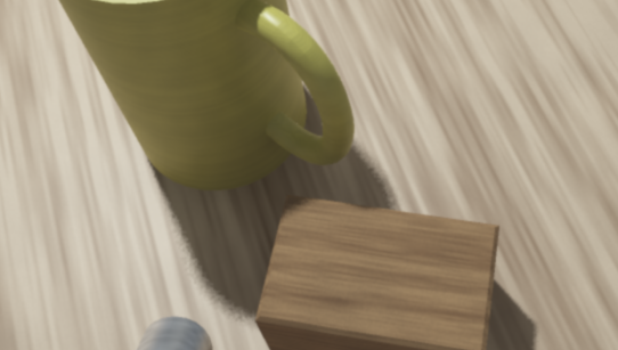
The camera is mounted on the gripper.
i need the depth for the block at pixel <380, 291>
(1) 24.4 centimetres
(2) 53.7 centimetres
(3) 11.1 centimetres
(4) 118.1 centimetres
1
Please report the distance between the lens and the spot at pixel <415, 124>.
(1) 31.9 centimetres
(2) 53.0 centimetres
1
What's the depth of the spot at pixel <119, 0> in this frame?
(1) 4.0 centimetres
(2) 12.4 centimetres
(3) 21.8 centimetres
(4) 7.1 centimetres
3
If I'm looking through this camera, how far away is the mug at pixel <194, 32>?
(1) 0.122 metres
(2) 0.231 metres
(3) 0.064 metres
2
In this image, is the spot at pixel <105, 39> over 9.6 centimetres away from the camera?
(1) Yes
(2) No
1
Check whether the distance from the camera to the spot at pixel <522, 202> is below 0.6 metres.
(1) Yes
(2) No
1
